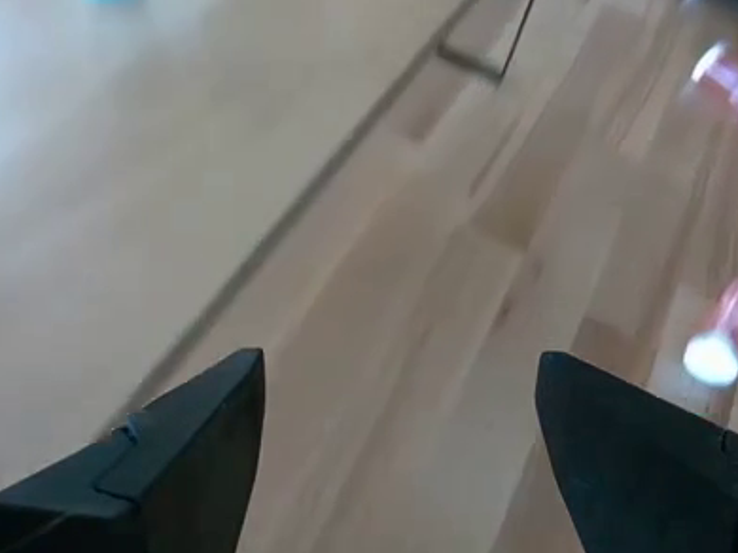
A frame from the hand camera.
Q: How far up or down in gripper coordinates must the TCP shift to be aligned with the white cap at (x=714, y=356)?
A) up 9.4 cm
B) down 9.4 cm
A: B) down 9.4 cm
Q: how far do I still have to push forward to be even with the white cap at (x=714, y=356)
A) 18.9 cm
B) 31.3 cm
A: A) 18.9 cm
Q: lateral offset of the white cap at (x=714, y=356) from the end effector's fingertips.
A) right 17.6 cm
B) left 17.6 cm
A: A) right 17.6 cm
